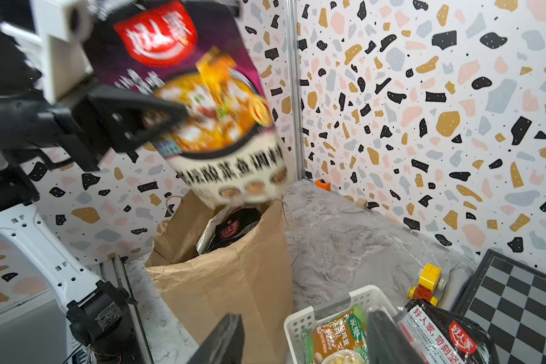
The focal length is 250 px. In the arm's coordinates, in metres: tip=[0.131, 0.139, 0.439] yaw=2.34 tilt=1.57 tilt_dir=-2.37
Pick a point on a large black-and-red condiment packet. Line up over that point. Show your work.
Large black-and-red condiment packet: at (472, 350)
Where the gripper would land: below the picture
Offset right in the picture ≈ 0.229 m
Offset up in the picture ≈ 0.166 m
Picture right, in the arm's axes = (cos(yaw), sin(yaw)) = (cos(2.34), sin(2.34)) = (-0.696, 0.718)
Picture up, in the arm's axes = (-sin(yaw), cos(yaw)) = (-0.718, -0.696)
Move = offset right × picture right + offset up × picture up = 0.229 × (-0.696, 0.718) + 0.166 × (-0.718, -0.696) = (-0.279, 0.049) m
Target = tip + move = (0.131, 0.139) + (-0.279, 0.049) = (-0.148, 0.188) m
Length of the move = √((-0.279)² + 0.049²) = 0.283 m
Lined up before the move (within 0.02 m)? 0.283 ≥ 0.02, so no
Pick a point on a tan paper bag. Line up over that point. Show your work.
Tan paper bag: at (223, 280)
Where the gripper would land: below the picture
Offset right in the picture ≈ -0.131 m
Offset up in the picture ≈ 0.204 m
Picture right, in the arm's axes = (cos(yaw), sin(yaw)) = (cos(2.34), sin(2.34)) = (-0.696, 0.718)
Picture up, in the arm's axes = (-sin(yaw), cos(yaw)) = (-0.718, -0.696)
Move = offset right × picture right + offset up × picture up = -0.131 × (-0.696, 0.718) + 0.204 × (-0.718, -0.696) = (-0.055, -0.236) m
Target = tip + move = (0.131, 0.139) + (-0.055, -0.236) = (0.076, -0.097) m
Length of the move = √((-0.055)² + (-0.236)²) = 0.242 m
Lined up before the move (within 0.02 m)? 0.242 ≥ 0.02, so no
